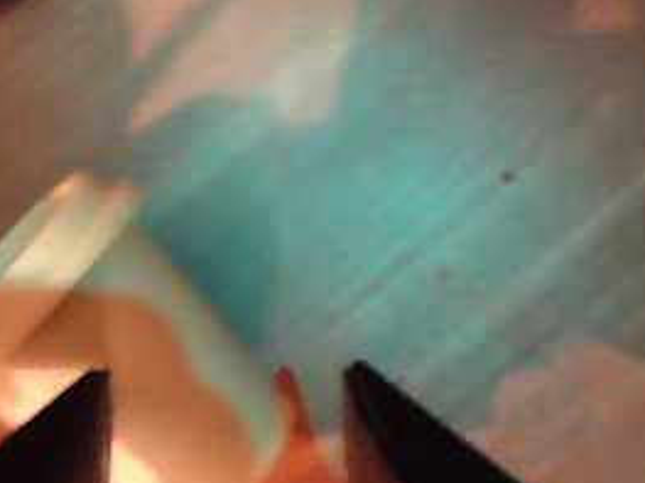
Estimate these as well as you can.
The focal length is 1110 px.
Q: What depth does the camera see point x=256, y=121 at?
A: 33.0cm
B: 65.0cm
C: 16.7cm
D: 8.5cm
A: C
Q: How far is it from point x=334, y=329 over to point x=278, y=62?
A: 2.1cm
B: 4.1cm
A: B
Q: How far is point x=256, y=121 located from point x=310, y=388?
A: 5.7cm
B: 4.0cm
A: B
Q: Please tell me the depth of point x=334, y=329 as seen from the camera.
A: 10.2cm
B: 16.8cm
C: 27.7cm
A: B
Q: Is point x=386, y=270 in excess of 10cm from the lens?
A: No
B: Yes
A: B
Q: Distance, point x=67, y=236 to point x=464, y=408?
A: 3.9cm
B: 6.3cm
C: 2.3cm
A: B
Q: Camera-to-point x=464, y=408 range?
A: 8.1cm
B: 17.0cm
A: B
